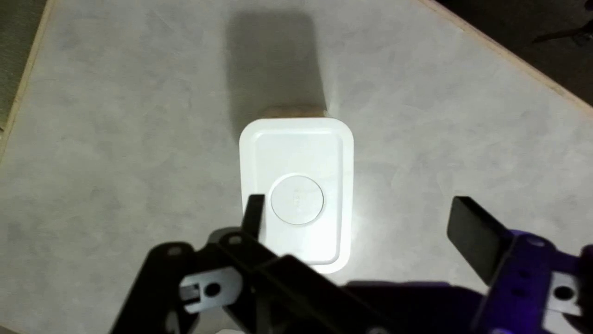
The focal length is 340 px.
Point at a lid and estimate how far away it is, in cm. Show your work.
Location: (296, 153)
Edge pixels: (241, 190), (353, 190)
Span in pixels = 353 - 241 = 112 px
Actual span: about 10.6 cm
Distance from the camera = focal length * actual span / span in pixels = 340 * 10.6 / 112 = 32.2 cm
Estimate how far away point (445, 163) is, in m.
0.483
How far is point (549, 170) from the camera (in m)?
0.486
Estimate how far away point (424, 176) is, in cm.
48.9
